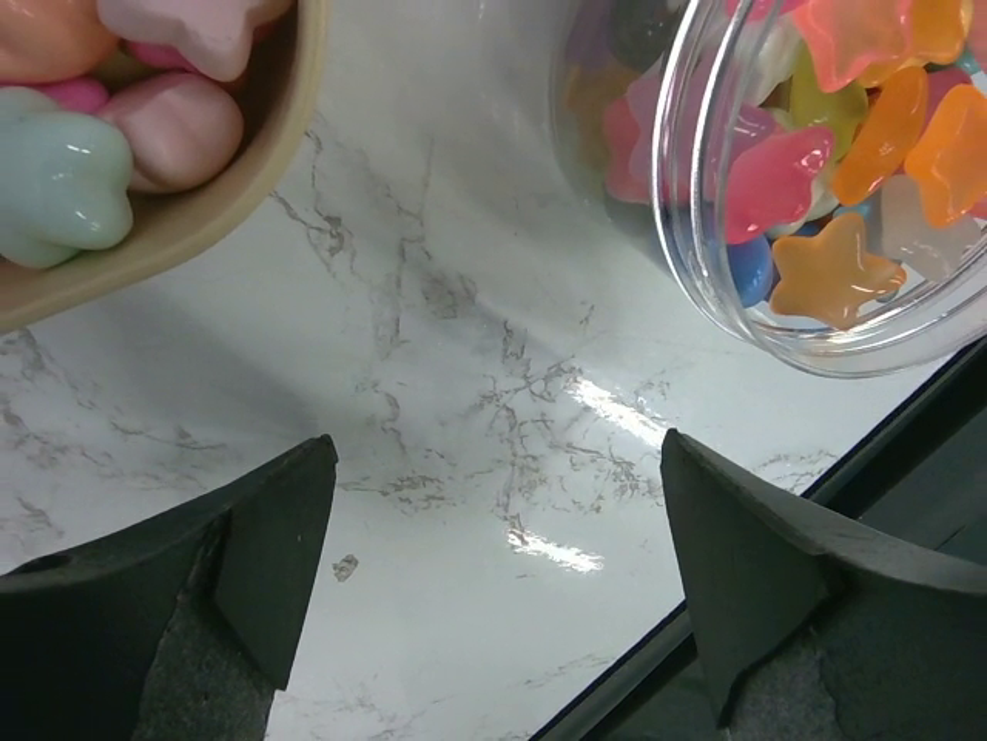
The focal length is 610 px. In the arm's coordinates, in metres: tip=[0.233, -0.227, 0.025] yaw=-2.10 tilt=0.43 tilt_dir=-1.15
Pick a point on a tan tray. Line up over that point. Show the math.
Tan tray: at (176, 227)
Where the gripper would land: (478, 407)
Offset right in the picture ≈ -0.051 m
Offset up in the picture ≈ 0.066 m
Picture right, in the arm's axes = (cos(yaw), sin(yaw)) = (cos(-2.10), sin(-2.10)) = (-0.505, -0.863)
Picture up, in the arm's axes = (-sin(yaw), cos(yaw)) = (0.863, -0.505)
Move = offset right × picture right + offset up × picture up = -0.051 × (-0.505, -0.863) + 0.066 × (0.863, -0.505) = (0.083, 0.011) m
New position = tip + move = (0.233, -0.227) + (0.083, 0.011) = (0.316, -0.216) m
Distance to move = √(0.083² + 0.011²) = 0.084 m
Lined up before the move (within 0.02 m)? 0.084 ≥ 0.02, so no
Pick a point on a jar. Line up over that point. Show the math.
Jar: at (804, 186)
Where the gripper would land: (478, 407)
Offset right in the picture ≈ 0.039 m
Offset up in the picture ≈ 0.069 m
Picture right, in the arm's axes = (cos(yaw), sin(yaw)) = (cos(-2.10), sin(-2.10)) = (-0.505, -0.863)
Picture up, in the arm's axes = (-sin(yaw), cos(yaw)) = (0.863, -0.505)
Move = offset right × picture right + offset up × picture up = 0.039 × (-0.505, -0.863) + 0.069 × (0.863, -0.505) = (0.040, -0.069) m
New position = tip + move = (0.233, -0.227) + (0.040, -0.069) = (0.273, -0.296) m
Distance to move = √(0.040² + (-0.069)²) = 0.080 m
Lined up before the move (within 0.02 m)? 0.080 ≥ 0.02, so no
